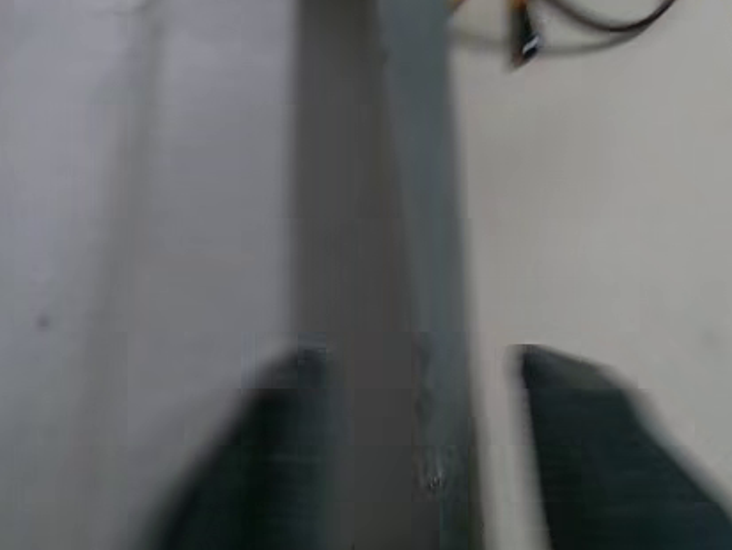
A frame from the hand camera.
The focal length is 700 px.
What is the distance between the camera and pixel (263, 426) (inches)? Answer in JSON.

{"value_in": 3.0}

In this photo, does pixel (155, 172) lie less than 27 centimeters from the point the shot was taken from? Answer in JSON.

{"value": true}

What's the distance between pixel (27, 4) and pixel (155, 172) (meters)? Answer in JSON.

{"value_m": 0.059}

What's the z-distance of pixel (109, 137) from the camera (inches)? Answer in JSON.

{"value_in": 5.8}

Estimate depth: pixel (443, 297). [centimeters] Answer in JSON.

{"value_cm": 10.3}

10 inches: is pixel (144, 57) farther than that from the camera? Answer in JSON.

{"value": false}

